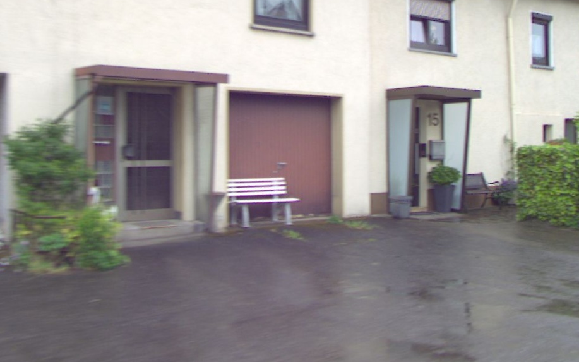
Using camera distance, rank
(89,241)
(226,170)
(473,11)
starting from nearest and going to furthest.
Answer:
(89,241) → (226,170) → (473,11)

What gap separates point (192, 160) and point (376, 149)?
401 cm

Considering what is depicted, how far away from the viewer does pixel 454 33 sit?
13536mm

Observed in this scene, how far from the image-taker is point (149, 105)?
9600 millimetres

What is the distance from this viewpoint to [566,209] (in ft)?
36.8

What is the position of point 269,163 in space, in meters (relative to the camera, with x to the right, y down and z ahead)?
(-0.35, -0.30, 11.08)

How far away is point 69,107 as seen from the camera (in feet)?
26.9

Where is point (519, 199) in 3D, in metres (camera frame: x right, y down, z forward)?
(4.14, 0.30, 11.77)

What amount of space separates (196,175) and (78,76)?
240 centimetres

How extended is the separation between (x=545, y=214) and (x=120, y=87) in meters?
7.65

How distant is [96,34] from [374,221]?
5.74 m

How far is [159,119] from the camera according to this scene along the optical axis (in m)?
9.72

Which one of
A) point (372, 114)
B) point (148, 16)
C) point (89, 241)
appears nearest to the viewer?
point (89, 241)

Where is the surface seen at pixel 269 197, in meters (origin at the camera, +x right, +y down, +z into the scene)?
(-0.35, 0.27, 11.03)

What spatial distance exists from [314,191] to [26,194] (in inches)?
214

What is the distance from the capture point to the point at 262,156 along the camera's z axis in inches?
433

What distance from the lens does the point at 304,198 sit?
11.5 m

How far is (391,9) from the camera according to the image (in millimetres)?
12416

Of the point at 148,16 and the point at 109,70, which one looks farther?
the point at 148,16

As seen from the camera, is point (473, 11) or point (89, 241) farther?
point (473, 11)

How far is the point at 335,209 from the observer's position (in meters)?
11.9

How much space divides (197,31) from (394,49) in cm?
443

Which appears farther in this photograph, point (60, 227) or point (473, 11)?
point (473, 11)
